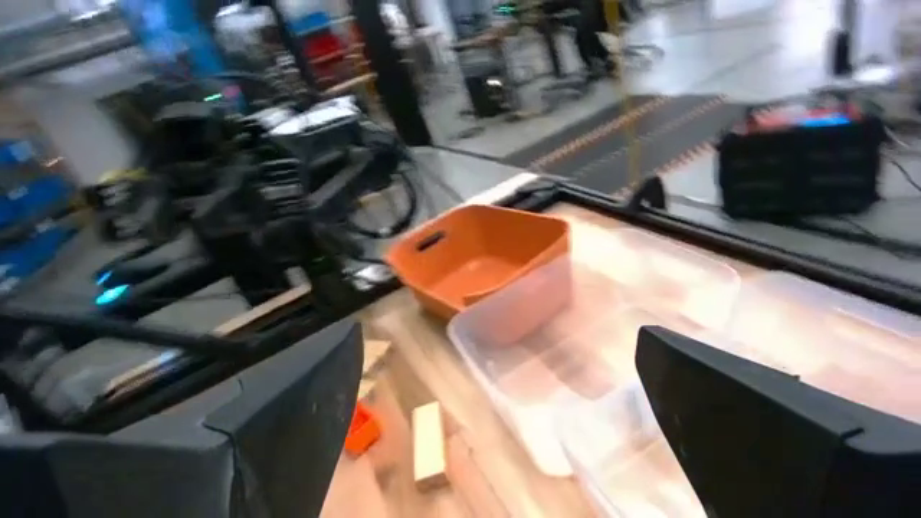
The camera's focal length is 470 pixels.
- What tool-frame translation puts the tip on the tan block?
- left 1.7 inches, down 8.5 inches and forward 8.4 inches
